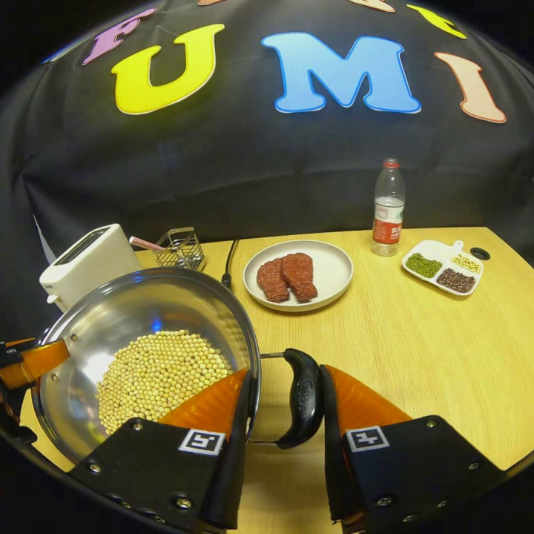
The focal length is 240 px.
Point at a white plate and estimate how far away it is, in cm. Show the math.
Position in the image: (332, 260)
Edges: (243, 275), (351, 275)
Size in pixels = 351 − 243 = 108 px
Actual size ≈ 20.2 cm
Depth = focal length × actual size / size in pixels = 240 × 20.2 / 108 = 44.9 cm
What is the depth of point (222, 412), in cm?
8.8
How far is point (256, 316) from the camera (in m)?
0.390
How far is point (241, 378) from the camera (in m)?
0.125
